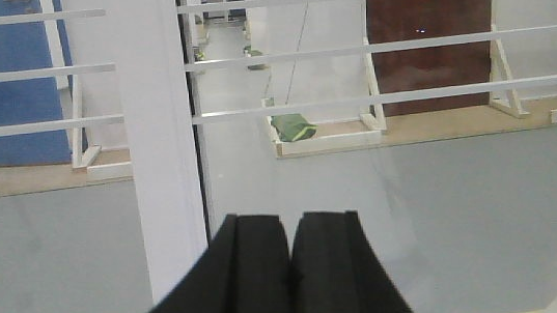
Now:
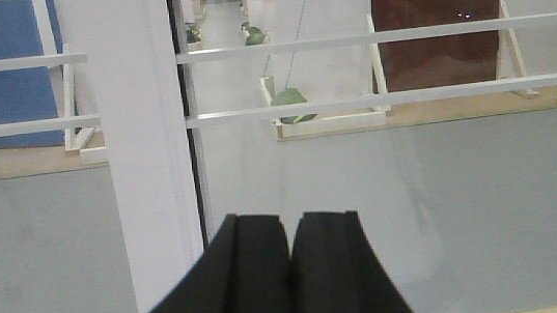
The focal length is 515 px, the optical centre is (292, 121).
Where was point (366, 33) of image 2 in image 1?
[363, 54]
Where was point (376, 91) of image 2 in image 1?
[372, 111]
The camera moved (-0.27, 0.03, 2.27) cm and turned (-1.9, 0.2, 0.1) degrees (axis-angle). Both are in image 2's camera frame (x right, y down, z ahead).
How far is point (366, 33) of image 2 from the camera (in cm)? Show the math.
In image 1: (363, 54)
Lens distortion: small
Corrected for the turn = (363, 54) rotated by (1.9, -0.2, -0.1) degrees = (361, 36)
Shift in x = 361 − 366 = -5 px, too small to triangulate
Estimated depth ≈ 51.2 cm
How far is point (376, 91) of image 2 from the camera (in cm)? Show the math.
In image 1: (372, 111)
Lens distortion: small
Corrected for the turn = (372, 111) rotated by (1.9, -0.2, -0.1) degrees = (370, 94)
Shift in x = 370 − 376 = -6 px, too small to triangulate
Estimated depth ≈ 52.8 cm
